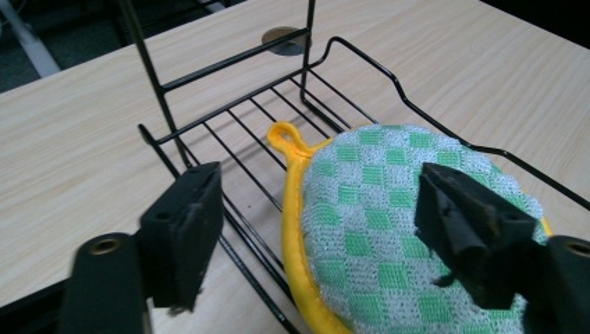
camera to the pot holder at 388,230 distance pls
118 mm.
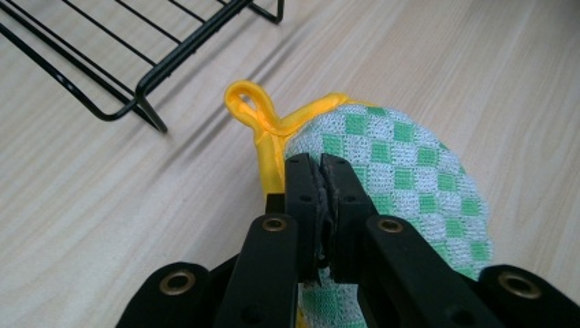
camera to the pot holder at 404,176 distance pls
134 mm.
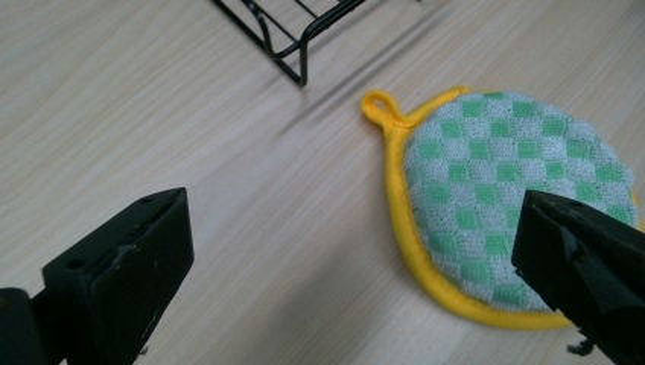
camera to the spot at 11,151 distance pls
172 mm.
